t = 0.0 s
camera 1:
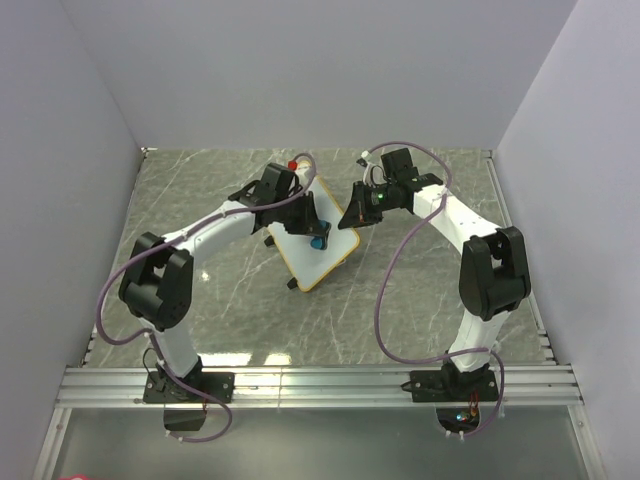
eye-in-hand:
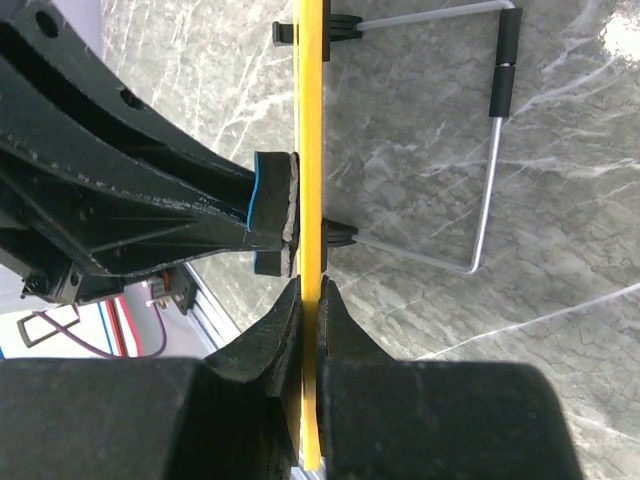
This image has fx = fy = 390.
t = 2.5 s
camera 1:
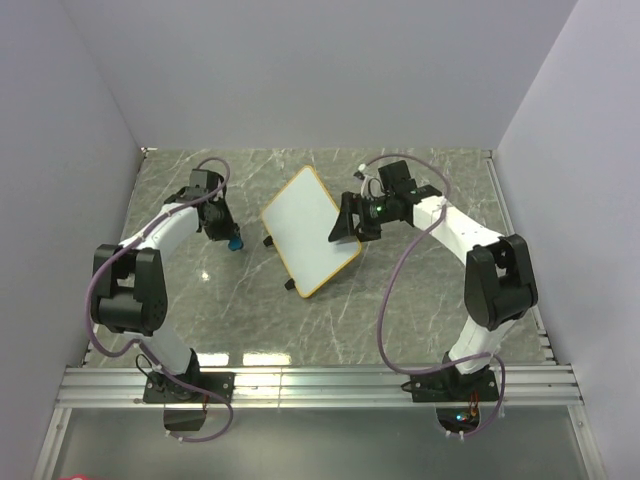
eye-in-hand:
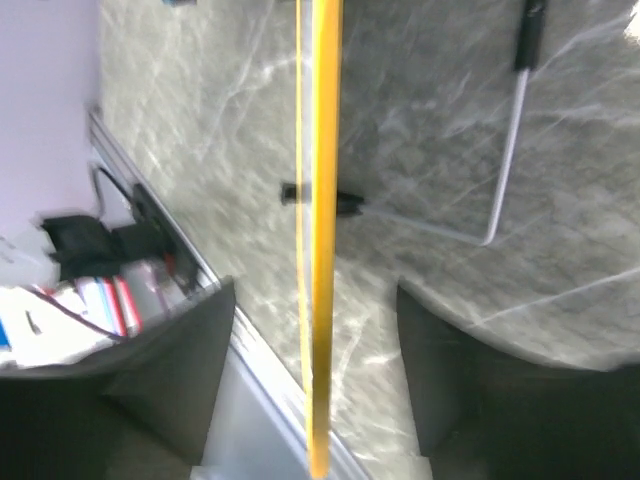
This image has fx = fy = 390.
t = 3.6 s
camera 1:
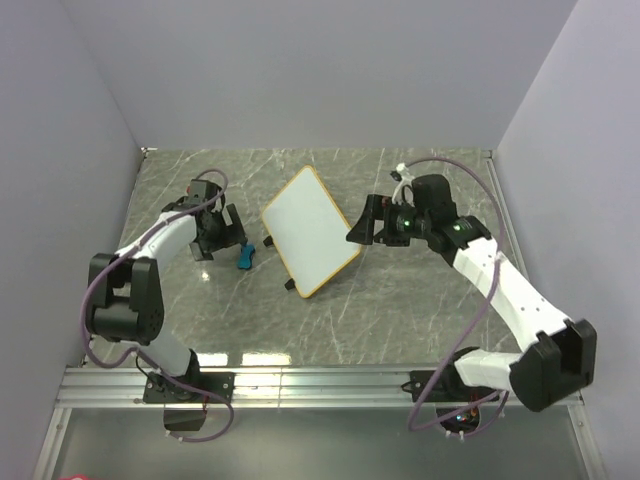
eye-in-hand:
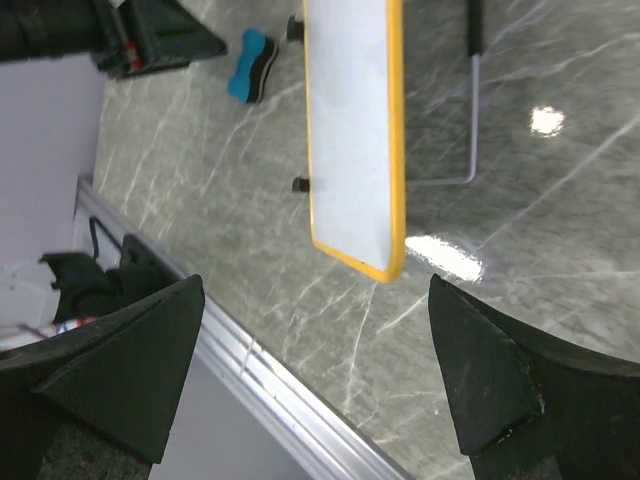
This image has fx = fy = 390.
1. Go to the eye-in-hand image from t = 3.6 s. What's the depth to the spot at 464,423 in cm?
10.9
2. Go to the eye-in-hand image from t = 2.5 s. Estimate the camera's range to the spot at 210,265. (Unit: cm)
50.2
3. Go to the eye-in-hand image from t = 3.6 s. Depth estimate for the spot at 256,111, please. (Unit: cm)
43.8
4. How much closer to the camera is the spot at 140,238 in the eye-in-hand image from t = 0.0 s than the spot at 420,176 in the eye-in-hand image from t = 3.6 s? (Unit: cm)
16.9
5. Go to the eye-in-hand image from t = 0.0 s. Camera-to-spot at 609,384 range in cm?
21.0
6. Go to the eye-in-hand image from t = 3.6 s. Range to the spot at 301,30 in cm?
36.4
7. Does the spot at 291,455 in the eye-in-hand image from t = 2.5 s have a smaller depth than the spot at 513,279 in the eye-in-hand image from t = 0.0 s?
no
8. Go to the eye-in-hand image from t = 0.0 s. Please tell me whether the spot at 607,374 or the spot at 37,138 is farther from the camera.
spot at 607,374
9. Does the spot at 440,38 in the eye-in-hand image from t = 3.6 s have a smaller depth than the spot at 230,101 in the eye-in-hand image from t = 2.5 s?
yes
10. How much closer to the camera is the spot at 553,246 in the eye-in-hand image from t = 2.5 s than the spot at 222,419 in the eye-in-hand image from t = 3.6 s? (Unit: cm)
31.9
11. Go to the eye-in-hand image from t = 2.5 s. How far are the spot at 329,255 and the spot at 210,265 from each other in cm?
42.9
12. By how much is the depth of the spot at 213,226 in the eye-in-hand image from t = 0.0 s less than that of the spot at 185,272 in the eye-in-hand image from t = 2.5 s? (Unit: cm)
36.9
